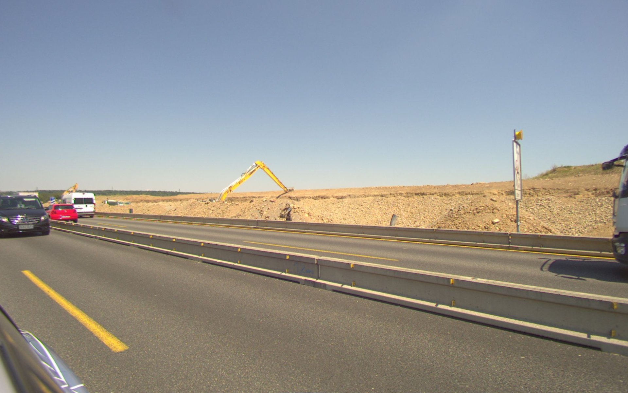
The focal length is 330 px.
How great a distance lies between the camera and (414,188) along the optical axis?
141 feet

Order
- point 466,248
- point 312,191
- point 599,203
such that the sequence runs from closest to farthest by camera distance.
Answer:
point 466,248, point 599,203, point 312,191

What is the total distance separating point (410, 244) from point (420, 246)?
38 centimetres

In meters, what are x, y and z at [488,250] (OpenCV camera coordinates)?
(5.28, 1.57, 9.61)

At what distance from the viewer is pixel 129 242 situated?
1117cm

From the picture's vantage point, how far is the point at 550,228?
1533 cm

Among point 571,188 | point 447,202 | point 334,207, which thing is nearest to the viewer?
point 571,188

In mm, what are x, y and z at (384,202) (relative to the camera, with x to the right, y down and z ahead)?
(10034, 980, 43415)

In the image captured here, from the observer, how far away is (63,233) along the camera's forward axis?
16.8 metres

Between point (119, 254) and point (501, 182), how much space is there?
38.5 meters

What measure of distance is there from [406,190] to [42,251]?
39358 millimetres

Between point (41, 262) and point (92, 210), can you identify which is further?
point (92, 210)

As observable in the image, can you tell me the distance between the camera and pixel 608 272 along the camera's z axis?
6493mm

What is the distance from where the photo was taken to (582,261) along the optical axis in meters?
7.64

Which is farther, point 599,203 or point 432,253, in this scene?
point 599,203

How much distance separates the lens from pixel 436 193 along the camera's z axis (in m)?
39.8

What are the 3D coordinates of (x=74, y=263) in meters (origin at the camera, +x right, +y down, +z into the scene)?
(-5.84, 1.64, 8.13)

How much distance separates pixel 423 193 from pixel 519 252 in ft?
108

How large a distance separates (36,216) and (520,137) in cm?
2179

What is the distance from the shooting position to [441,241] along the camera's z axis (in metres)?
11.1

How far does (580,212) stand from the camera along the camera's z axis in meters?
28.9

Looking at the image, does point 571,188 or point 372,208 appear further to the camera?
point 372,208

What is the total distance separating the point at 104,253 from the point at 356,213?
119 feet
